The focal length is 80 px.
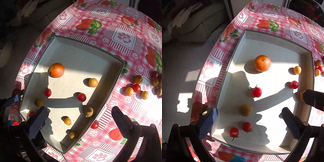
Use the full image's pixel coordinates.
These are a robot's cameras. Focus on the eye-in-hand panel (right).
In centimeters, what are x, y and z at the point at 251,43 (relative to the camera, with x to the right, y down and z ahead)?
(2.3, -11.5, 21.1)

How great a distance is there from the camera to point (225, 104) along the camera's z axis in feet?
0.580

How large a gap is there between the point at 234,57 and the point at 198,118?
181 millimetres

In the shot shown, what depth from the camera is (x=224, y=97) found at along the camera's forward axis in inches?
7.13

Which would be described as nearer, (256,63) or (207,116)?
(207,116)

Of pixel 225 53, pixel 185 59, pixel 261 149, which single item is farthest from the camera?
pixel 185 59

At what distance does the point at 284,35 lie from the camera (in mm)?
213

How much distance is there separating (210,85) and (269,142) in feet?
0.690

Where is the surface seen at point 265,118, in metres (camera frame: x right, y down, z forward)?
(0.051, 0.086, 0.158)

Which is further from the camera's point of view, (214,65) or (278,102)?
(214,65)

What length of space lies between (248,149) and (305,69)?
26.4cm

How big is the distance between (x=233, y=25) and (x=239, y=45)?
0.318 feet

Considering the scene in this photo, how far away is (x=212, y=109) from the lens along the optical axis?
0.297 feet

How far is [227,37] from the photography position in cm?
20.6

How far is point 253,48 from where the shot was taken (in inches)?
8.06

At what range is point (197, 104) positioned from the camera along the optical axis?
158 millimetres

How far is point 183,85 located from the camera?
87.2 centimetres
